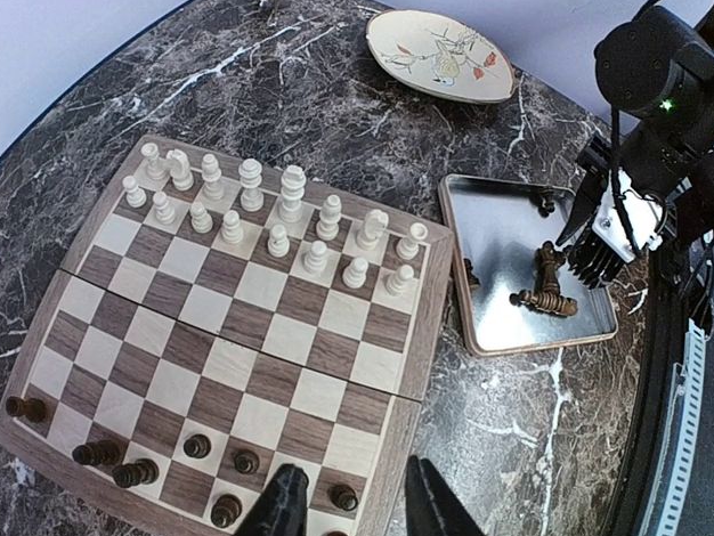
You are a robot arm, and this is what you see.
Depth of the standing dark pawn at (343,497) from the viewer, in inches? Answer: About 8.1 in from the camera.
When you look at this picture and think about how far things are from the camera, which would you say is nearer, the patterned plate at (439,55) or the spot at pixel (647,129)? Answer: The spot at pixel (647,129) is closer to the camera.
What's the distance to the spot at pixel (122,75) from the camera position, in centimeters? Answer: Its depth is about 36.0 cm.
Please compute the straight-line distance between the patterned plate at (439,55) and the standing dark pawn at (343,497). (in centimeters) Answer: It's about 48.9 cm.
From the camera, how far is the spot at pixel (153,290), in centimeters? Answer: Maybe 25.0 cm.
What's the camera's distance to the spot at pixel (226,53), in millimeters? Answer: Maybe 398 mm.
